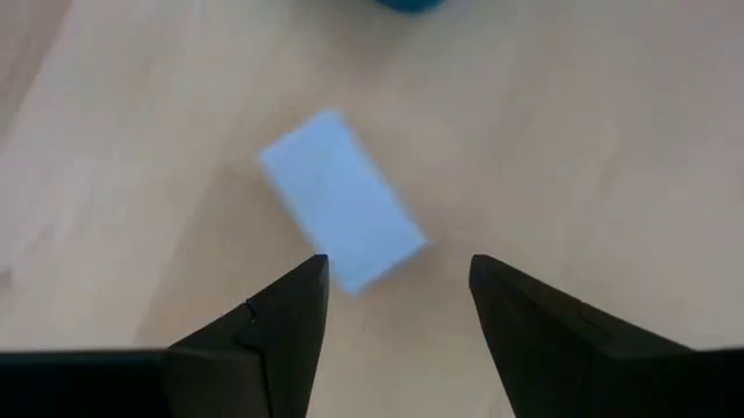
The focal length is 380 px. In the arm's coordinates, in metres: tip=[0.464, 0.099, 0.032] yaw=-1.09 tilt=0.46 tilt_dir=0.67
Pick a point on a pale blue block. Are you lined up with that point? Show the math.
Pale blue block: pixel (357, 225)
Spot straight below the gripper: (406, 262)
Gap right in the picture ≈ -0.019 m
Gap up in the picture ≈ 0.014 m
Picture right, in the arm's axes = (cos(yaw), sin(yaw)) = (cos(-1.09), sin(-1.09)) = (0.462, -0.887)
Picture up, in the arm's axes = (-sin(yaw), cos(yaw)) = (0.887, 0.462)
Move = gap right * picture right + gap up * picture up = -0.019 * (0.462, -0.887) + 0.014 * (0.887, 0.462) = (0.004, 0.023) m
Goal = tip + move = (0.464, 0.099) + (0.004, 0.023) = (0.468, 0.122) m
Length of the move = sqrt(0.004^2 + 0.023^2) = 0.023 m
Lined up (within 0.02 m)? 0.023 >= 0.02, so no
